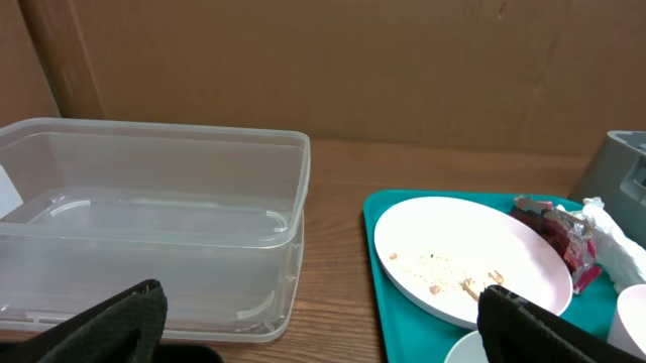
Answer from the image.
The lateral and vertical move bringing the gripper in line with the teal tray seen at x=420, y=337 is 7.9 centimetres right and 16.0 centimetres down.
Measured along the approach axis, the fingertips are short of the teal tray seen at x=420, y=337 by 11.4 centimetres.
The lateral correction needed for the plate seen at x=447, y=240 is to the right.
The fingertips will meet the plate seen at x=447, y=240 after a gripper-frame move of 13.9 centimetres right, 14.7 centimetres down and 23.1 centimetres forward.
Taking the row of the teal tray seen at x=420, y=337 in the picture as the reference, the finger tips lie above it.
